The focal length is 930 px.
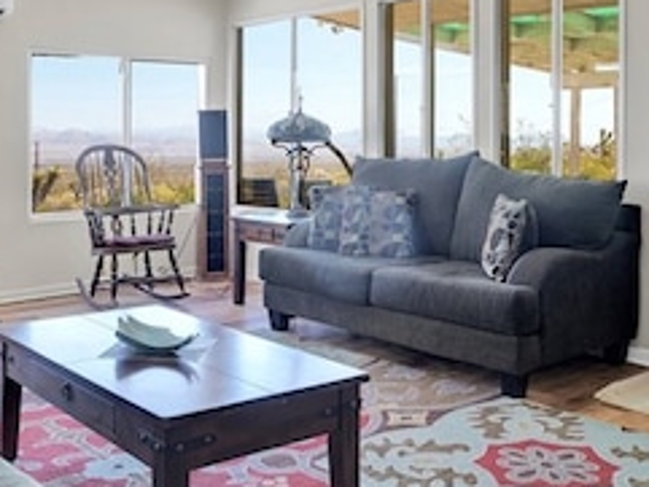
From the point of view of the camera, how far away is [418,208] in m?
5.26

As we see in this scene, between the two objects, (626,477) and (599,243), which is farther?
(599,243)

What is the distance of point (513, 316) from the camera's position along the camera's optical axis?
4.03m

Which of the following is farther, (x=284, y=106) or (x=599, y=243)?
(x=284, y=106)

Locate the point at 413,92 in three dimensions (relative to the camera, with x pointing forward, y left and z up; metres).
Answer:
(5.93, -0.56, 0.97)

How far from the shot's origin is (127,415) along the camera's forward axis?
2.43 meters

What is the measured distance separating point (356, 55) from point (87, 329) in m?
3.59

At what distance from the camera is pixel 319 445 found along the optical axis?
3.45m

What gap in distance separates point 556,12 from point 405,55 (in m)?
1.19

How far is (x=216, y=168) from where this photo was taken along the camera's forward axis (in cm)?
683

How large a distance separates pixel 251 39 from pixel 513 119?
2578 millimetres

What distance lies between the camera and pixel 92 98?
6.61 meters

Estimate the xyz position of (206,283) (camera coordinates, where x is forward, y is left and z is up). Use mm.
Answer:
(6941, 897, -298)

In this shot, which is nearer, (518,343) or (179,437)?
(179,437)

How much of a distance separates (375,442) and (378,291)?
1.29m

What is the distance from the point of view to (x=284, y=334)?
5.31 meters

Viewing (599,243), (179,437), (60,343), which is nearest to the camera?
(179,437)

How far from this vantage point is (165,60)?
22.7ft

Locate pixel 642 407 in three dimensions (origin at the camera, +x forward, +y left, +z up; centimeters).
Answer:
(395, -131, -68)

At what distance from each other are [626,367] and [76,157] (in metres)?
3.97

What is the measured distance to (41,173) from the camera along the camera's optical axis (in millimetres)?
6410

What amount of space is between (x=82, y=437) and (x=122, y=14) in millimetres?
3985

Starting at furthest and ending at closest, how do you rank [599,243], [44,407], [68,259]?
1. [68,259]
2. [599,243]
3. [44,407]
